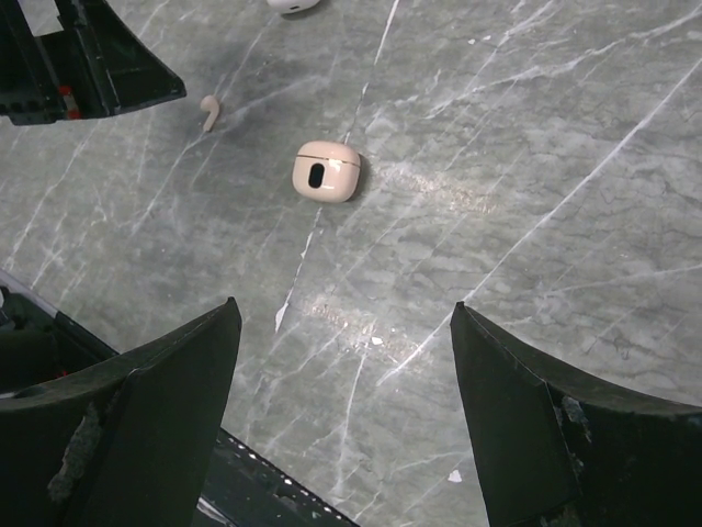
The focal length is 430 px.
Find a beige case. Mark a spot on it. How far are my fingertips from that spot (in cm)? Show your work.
Where the fingertips would meet: pixel (343, 314), depth ≈ 14.9 cm
Beige case: pixel (327, 167), depth ≈ 32.0 cm
Ahead = object depth − fingertip depth = 32.0 − 14.9 = 17.1 cm
Right of the fingertips ≈ -1.8 cm
Down from the fingertips ≈ -8.8 cm
Total distance = √(ahead² + right² + down²) = √(17.1² + (-1.8)² + (-8.8)²) = 19.3 cm
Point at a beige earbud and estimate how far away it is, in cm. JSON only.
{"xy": [211, 104], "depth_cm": 39.2}
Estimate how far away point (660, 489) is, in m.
0.050
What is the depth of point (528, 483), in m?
0.080
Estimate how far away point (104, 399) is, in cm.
7.3
